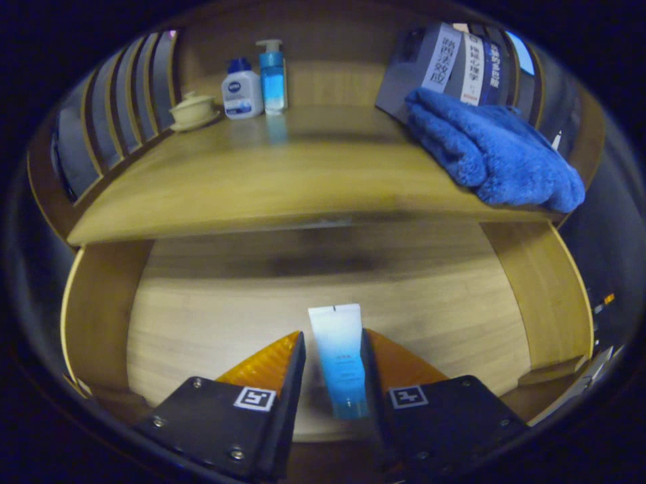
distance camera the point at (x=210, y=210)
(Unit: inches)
Depth: 4.8 in.
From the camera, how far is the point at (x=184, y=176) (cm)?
Roughly 15.6 cm.
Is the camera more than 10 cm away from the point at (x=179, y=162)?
yes
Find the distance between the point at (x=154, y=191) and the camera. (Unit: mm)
Looks like 144 mm.
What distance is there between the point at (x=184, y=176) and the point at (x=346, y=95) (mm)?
Best guess: 359 mm.
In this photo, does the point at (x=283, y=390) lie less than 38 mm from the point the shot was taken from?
no
